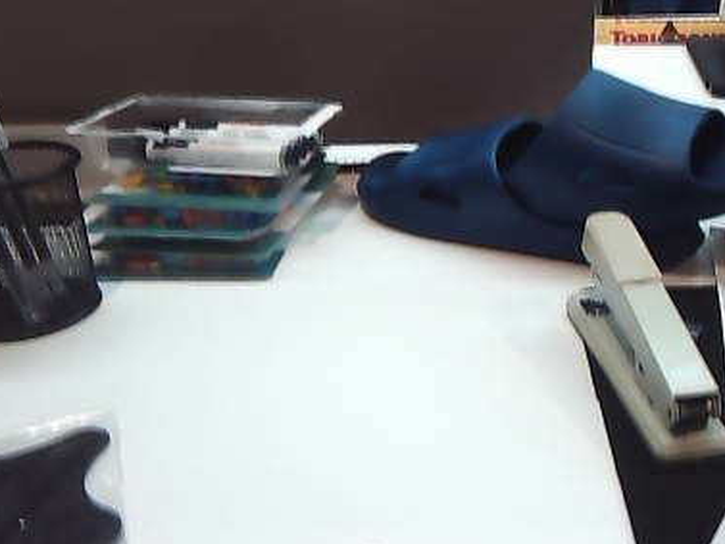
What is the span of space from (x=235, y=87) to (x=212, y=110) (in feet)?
0.260

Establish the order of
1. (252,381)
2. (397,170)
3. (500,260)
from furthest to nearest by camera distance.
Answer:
(397,170)
(500,260)
(252,381)

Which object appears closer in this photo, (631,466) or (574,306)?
(631,466)

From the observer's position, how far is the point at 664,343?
1.348ft

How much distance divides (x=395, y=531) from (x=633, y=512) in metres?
0.103

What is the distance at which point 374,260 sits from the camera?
625 mm

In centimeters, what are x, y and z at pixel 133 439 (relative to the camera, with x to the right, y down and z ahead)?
(-11.2, 8.2, 45.3)

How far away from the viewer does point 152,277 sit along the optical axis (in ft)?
2.037

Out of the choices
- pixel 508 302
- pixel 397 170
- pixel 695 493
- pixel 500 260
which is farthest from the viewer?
pixel 397 170

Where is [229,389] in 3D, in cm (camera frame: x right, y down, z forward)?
(-7.1, 6.3, 48.7)

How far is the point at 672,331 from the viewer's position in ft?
1.368

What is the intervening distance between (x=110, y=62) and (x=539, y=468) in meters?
0.550

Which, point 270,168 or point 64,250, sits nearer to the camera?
point 64,250

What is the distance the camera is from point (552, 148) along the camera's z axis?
0.576 meters

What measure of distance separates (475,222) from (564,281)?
0.083 m

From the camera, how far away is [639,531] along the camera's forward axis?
36.2 centimetres

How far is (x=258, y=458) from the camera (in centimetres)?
43.0

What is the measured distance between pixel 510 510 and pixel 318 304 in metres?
0.225

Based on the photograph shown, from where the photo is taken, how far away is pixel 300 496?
0.402 metres

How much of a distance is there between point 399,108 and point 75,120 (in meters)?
0.287

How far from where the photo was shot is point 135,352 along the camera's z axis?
531 mm

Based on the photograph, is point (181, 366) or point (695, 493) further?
point (181, 366)

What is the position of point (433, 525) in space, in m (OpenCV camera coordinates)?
(0.031, 0.109, 0.378)
